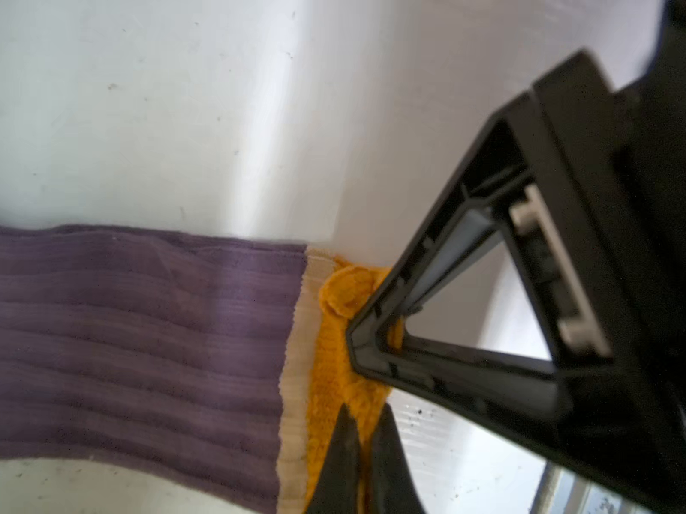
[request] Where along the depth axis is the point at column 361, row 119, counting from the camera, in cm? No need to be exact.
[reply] 11 centimeters
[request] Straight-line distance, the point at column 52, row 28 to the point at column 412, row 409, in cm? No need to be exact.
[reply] 20 centimeters
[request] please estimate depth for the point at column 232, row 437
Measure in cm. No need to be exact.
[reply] 12 centimeters
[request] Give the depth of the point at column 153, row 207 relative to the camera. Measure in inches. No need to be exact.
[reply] 5 inches
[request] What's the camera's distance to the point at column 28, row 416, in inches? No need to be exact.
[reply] 5 inches
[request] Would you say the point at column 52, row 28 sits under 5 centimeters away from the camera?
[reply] no
